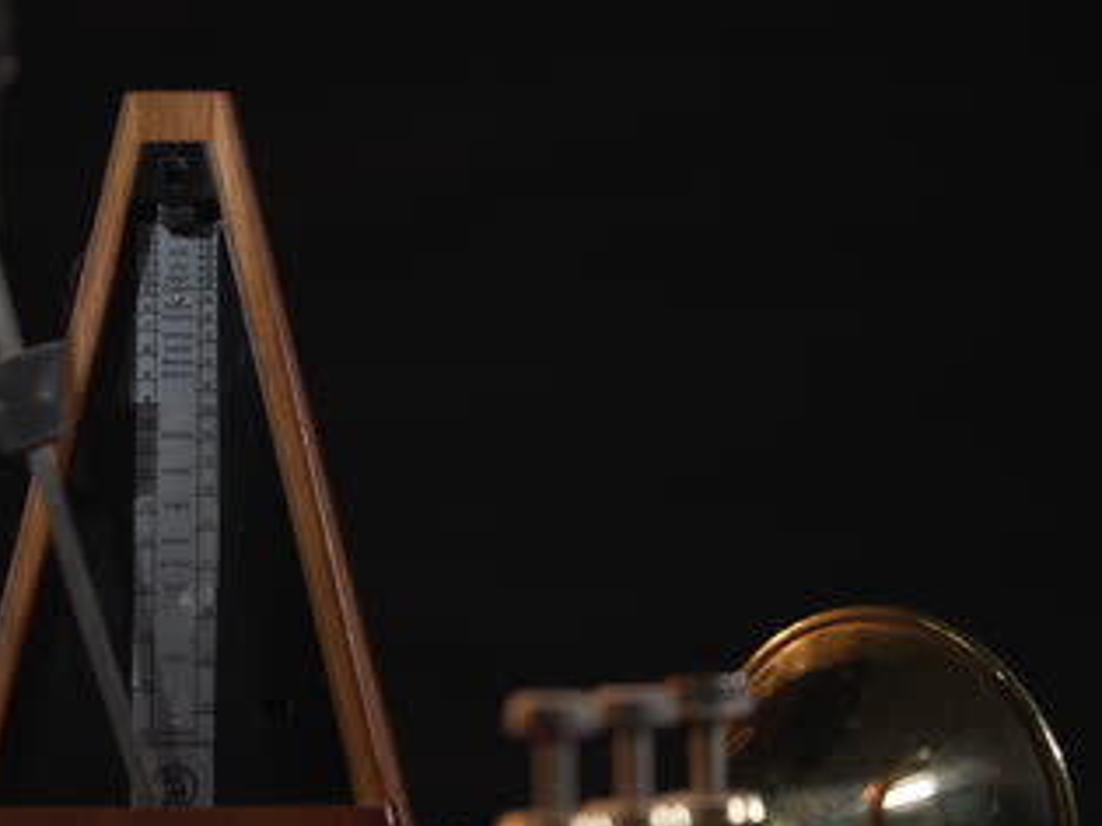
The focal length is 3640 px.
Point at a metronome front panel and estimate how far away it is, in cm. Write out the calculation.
Position in the image: (176, 544)
Edge pixels: (176, 145), (176, 803)
Apparent span = 803 − 145 = 658 px
Real span ≈ 15.5 cm
Depth = focal length × real span / apparent span = 3640 × 15.5 / 658 = 85.7 cm
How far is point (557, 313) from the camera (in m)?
1.121
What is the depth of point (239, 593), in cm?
85.8
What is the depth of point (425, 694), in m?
1.107
